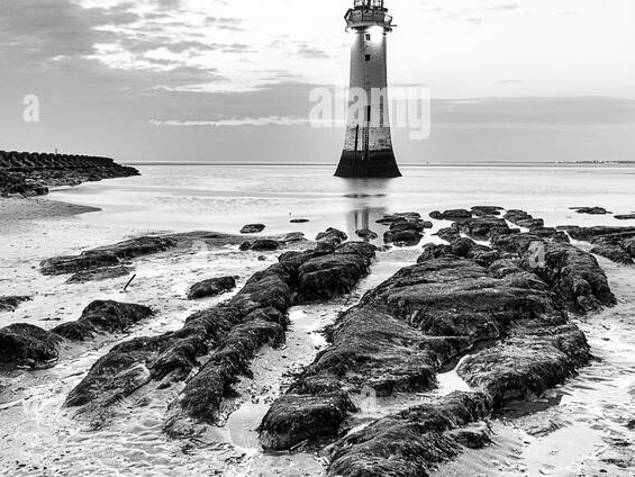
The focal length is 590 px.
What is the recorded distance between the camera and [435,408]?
5.69m

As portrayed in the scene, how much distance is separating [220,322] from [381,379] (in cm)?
301

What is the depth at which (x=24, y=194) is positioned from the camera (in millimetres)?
39266

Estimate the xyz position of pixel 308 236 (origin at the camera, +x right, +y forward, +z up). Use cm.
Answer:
(-21, 2091, 14)

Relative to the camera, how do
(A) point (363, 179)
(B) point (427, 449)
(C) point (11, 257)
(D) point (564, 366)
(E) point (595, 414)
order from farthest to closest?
(A) point (363, 179) > (C) point (11, 257) > (D) point (564, 366) > (E) point (595, 414) > (B) point (427, 449)

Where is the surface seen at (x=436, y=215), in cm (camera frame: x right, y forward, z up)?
(554, 2667, 111)

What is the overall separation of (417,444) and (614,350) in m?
4.64

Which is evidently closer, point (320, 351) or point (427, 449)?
point (427, 449)

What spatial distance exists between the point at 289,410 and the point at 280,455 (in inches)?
18.8

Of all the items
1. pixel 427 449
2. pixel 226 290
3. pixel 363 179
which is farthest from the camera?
pixel 363 179

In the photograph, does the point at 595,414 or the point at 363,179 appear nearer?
the point at 595,414

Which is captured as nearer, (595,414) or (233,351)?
(595,414)

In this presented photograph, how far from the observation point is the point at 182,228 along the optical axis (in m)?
23.8

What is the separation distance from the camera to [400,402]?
6461 millimetres

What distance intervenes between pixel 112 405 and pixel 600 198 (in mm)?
39693

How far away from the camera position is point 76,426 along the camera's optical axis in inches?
242

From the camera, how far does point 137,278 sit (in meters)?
13.5

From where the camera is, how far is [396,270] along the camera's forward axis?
14213 millimetres

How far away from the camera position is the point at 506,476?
486 cm

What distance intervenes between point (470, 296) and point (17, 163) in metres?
75.9

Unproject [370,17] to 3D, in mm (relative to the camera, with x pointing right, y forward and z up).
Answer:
(4527, 47129, 18417)

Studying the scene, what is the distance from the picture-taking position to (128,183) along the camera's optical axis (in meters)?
62.0

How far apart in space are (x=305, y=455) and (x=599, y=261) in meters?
11.9
